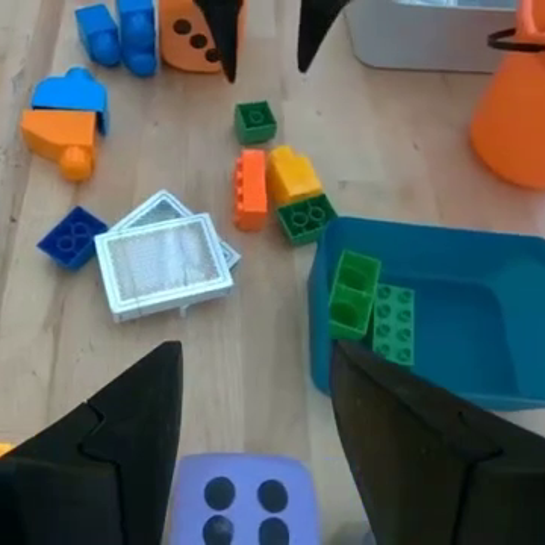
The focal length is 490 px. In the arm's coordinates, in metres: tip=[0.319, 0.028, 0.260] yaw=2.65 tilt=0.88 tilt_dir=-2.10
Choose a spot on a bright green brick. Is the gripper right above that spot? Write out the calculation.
Bright green brick: pixel (394, 335)
Where the gripper would land: (208, 474)
Offset right in the picture ~ 0.143 m
Offset up in the picture ~ 0.107 m
Picture right, in the arm's axes = (cos(yaw), sin(yaw)) = (cos(2.65), sin(2.65)) = (-0.882, 0.472)
Picture up, in the arm's axes = (-sin(yaw), cos(yaw)) = (-0.472, -0.882)
Move = offset right * picture right + offset up * picture up = 0.143 * (-0.882, 0.472) + 0.107 * (-0.472, -0.882) = (-0.177, -0.027) m
Goal = tip + move = (0.319, 0.028) + (-0.177, -0.027) = (0.142, 0.001) m
Distance to move = sqrt((-0.177)**2 + (-0.027)**2) = 0.179 m
Lined up (within 0.02 m)? 0.179 >= 0.02, so no
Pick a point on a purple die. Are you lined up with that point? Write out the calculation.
Purple die: pixel (242, 492)
Where the gripper would land: (208, 474)
Offset right in the picture ~ 0.019 m
Offset up in the picture ~ -0.009 m
Picture right, in the arm's axes = (cos(yaw), sin(yaw)) = (cos(2.65), sin(2.65)) = (-0.882, 0.472)
Picture up, in the arm's axes = (-sin(yaw), cos(yaw)) = (-0.472, -0.882)
Move = offset right * picture right + offset up * picture up = 0.019 * (-0.882, 0.472) + (-0.009) * (-0.472, -0.882) = (-0.013, 0.017) m
Goal = tip + move = (0.319, 0.028) + (-0.013, 0.017) = (0.306, 0.045) m
Distance to move = sqrt((-0.013)**2 + 0.017**2) = 0.021 m
Lined up (within 0.02 m)? 0.021 >= 0.02, so no
